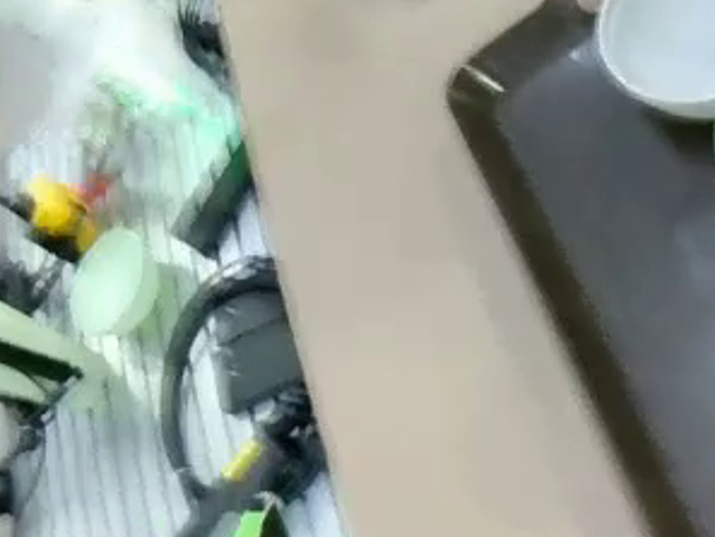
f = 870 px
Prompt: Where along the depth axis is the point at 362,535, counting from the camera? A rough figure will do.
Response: roughly 48 centimetres

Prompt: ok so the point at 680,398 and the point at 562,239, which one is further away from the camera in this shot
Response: the point at 562,239

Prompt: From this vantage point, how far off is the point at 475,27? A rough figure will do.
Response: roughly 57 centimetres

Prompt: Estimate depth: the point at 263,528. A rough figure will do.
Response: roughly 13 centimetres

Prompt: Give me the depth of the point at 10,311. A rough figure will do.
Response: roughly 82 centimetres

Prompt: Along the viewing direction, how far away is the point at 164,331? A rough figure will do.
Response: roughly 88 centimetres

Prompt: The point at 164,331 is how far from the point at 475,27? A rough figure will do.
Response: roughly 47 centimetres

